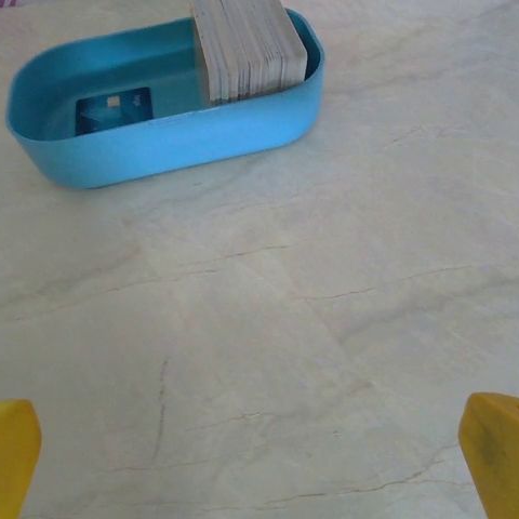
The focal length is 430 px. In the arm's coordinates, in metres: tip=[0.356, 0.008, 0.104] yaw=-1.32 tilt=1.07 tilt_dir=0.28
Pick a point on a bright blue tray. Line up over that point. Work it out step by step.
Bright blue tray: at (161, 129)
Going straight down, the gripper lands at: (259, 482)
Gap right in the picture ≈ -0.049 m
Gap up in the picture ≈ 0.171 m
Picture right, in the arm's axes = (cos(yaw), sin(yaw)) = (cos(-1.32), sin(-1.32)) = (0.248, -0.969)
Picture up, in the arm's axes = (-sin(yaw), cos(yaw)) = (0.969, 0.248)
Move = gap right × picture right + gap up × picture up = -0.049 × (0.248, -0.969) + 0.171 × (0.969, 0.248) = (0.154, 0.090) m
Target = tip + move = (0.356, 0.008) + (0.154, 0.090) = (0.510, 0.098) m
Distance to move = √(0.154² + 0.090²) = 0.178 m
Lined up already (within 0.02 m)? 0.178 ≥ 0.02, so no
